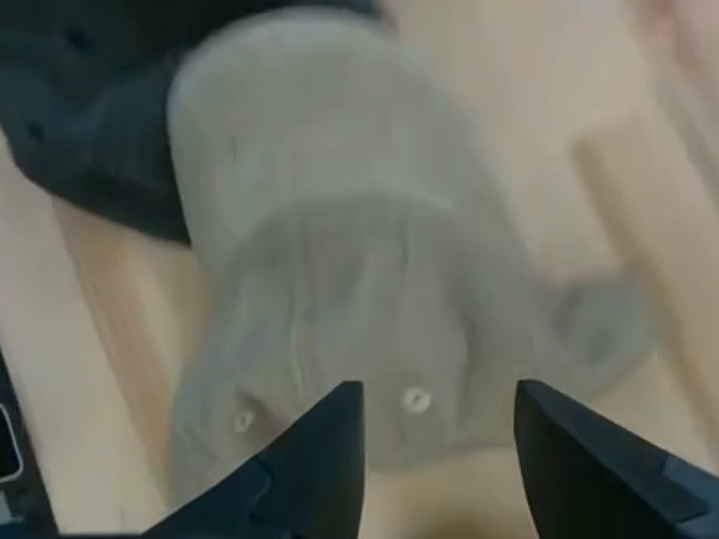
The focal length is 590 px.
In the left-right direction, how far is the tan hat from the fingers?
Just about 1.6 cm to the left.
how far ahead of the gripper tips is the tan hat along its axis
9.3 cm from the fingertips.
